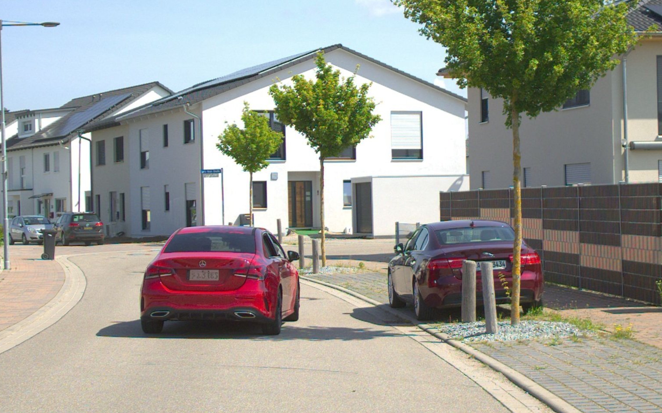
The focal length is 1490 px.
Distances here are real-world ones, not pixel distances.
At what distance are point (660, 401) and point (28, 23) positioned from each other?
29.5m

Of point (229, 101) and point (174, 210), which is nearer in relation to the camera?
point (229, 101)

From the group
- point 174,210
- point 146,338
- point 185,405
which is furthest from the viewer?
point 174,210

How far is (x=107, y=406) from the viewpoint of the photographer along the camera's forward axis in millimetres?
11938

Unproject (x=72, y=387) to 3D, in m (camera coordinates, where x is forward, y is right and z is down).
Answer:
(13.19, -2.30, 1.60)

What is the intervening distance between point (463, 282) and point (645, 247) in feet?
13.1

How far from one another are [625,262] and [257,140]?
33.1 metres

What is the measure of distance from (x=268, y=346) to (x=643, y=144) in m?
23.1

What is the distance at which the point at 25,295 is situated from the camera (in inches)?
1073

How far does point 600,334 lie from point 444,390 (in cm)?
537

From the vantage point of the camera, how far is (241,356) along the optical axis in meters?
16.5

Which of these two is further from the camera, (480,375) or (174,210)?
(174,210)

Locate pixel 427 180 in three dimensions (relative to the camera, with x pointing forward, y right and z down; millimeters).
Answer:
(62254, 3994, -1092)

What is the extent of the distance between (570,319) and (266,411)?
9.58 meters

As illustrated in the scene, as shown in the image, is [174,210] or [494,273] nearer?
[494,273]

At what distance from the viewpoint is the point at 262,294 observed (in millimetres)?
18382

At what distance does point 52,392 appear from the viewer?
1274 centimetres

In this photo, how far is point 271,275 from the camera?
60.4ft

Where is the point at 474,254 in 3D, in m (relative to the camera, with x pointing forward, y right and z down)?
(20.82, 2.00, 0.67)

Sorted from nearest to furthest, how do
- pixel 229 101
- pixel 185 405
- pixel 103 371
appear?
pixel 185 405
pixel 103 371
pixel 229 101

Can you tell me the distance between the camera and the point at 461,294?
821 inches

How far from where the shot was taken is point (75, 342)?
59.2 feet

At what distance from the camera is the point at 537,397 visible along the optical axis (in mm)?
13005
